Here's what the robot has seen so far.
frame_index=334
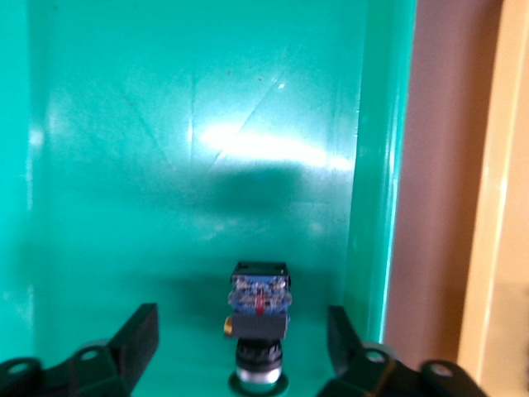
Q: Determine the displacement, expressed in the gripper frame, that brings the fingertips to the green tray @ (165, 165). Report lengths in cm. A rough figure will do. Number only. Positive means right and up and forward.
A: [-5, 8, 5]
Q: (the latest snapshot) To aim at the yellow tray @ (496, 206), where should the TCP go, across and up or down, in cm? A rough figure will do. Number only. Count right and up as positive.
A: [14, 5]
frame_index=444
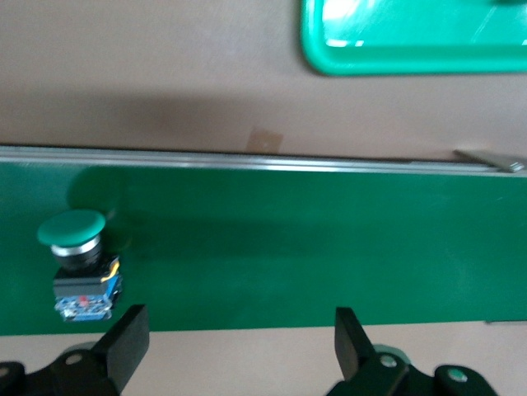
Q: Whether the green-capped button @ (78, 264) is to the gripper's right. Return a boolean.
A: False
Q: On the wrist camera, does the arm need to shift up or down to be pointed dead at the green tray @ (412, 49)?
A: up
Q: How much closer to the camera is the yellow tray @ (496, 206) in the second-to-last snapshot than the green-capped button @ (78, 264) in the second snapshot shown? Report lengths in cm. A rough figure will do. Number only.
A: 3
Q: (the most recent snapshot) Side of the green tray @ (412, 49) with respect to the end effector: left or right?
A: right
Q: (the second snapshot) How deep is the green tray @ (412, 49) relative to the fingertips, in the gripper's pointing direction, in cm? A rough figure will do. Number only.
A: 12
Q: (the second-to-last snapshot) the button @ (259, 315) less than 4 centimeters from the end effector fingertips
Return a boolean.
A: True
